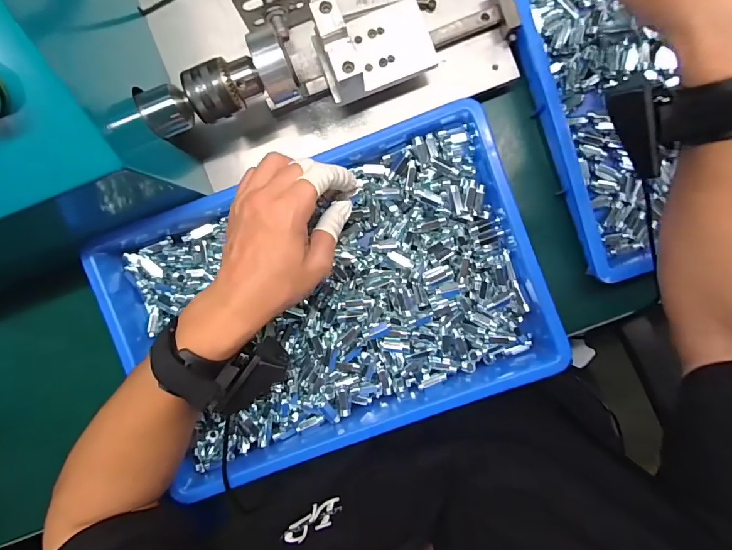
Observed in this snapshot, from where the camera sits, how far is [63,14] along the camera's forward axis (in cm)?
38.3

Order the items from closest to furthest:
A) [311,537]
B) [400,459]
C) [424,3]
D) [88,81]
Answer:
1. [311,537]
2. [400,459]
3. [424,3]
4. [88,81]

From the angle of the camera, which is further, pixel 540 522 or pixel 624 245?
pixel 624 245

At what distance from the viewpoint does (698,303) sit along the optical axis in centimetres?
28.6

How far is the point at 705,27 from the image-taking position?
0.785ft

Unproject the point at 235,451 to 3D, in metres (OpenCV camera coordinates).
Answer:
(-0.121, 0.164, 0.388)

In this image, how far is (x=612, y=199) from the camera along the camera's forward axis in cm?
38.5

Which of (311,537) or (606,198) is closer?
(311,537)

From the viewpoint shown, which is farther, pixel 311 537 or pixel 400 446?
pixel 400 446

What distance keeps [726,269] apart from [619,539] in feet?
0.610

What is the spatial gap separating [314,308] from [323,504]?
163mm

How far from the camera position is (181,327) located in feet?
0.970

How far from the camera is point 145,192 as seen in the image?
383 millimetres

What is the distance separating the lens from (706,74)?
0.798 ft

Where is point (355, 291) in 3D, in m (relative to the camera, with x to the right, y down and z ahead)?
(-0.010, 0.016, 0.392)

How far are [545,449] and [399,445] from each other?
0.117 meters

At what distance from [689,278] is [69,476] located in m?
0.473

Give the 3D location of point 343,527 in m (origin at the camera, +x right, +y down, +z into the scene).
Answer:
(-0.015, 0.168, 0.277)

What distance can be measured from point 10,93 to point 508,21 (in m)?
0.362

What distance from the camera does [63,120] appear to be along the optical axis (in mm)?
235

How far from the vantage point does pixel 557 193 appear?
398mm

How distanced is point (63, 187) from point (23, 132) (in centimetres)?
3.4

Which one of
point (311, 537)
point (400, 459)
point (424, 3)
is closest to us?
point (311, 537)
